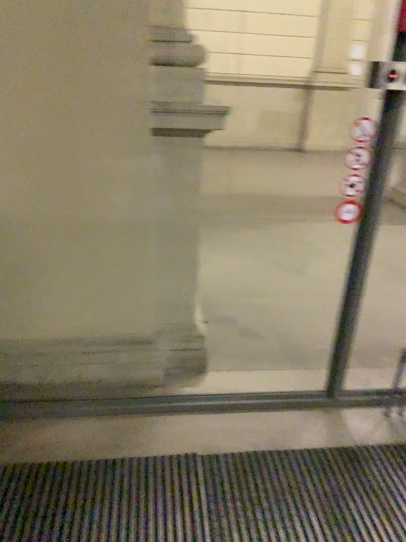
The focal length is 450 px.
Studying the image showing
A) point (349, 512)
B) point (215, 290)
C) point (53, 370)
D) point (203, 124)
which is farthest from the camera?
point (215, 290)

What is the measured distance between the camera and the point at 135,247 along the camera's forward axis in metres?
2.04

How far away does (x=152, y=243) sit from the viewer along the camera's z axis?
206 centimetres

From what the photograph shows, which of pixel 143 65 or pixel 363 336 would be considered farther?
pixel 363 336

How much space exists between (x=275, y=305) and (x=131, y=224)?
4.73 feet

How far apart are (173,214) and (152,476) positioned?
1.10m

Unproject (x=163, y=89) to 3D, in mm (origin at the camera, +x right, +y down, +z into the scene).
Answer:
(-159, -710, 1808)

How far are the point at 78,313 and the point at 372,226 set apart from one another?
1.37 metres

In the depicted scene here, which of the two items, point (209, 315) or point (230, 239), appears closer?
point (209, 315)

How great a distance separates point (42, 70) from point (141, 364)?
138 centimetres

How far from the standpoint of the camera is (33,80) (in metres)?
1.71

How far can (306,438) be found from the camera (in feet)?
6.43

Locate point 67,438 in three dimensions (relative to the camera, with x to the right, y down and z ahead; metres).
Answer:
(-0.57, 0.73, 1.89)

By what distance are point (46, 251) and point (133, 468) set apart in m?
0.98

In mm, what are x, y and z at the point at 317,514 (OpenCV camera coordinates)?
(415, 899, 1618)

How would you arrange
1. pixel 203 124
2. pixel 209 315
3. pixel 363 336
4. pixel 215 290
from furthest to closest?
pixel 215 290 → pixel 209 315 → pixel 363 336 → pixel 203 124

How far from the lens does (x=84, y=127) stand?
1.80 m

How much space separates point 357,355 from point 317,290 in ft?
2.69

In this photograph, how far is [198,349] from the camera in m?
2.36

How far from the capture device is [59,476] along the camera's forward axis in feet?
5.64

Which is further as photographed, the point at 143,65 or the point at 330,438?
the point at 330,438

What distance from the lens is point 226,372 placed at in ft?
7.77

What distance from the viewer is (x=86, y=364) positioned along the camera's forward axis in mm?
2193
